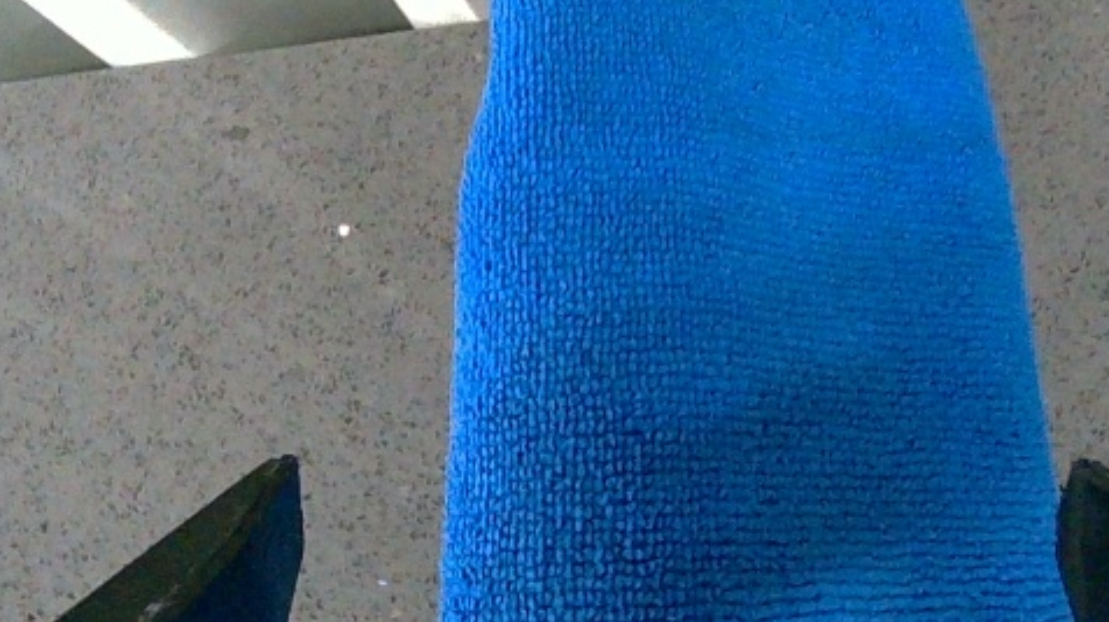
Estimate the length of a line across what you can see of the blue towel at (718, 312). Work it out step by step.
Real size ≈ 10.3 cm
Opposite edges: (457, 312), (1026, 312)
Size in the image = 1026 - 457 = 569 px
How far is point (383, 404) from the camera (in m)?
0.330
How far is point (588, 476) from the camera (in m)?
0.136
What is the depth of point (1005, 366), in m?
0.163
